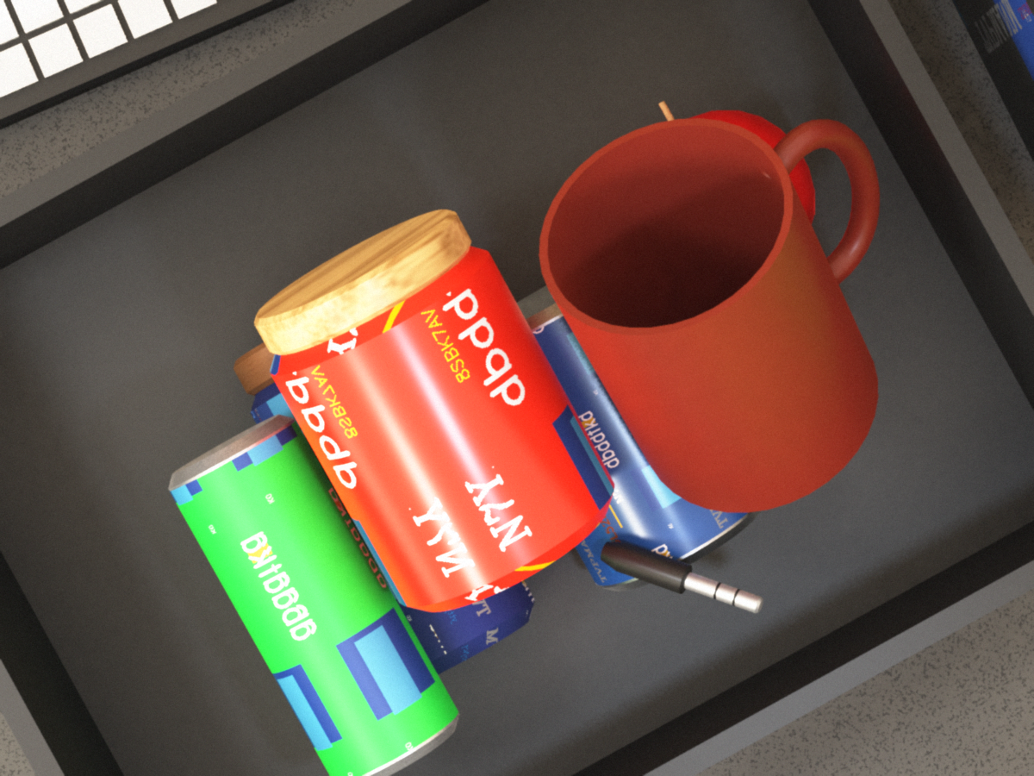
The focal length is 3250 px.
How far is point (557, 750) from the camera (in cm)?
127.7
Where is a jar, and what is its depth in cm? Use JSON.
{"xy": [435, 413], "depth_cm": 112.2}
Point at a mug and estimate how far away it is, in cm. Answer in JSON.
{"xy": [741, 363], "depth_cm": 108.4}
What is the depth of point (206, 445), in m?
1.278
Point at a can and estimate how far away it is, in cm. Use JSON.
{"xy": [314, 601], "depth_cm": 117.7}
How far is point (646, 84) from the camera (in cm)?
127.9
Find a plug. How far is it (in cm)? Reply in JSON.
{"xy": [673, 574], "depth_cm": 119.1}
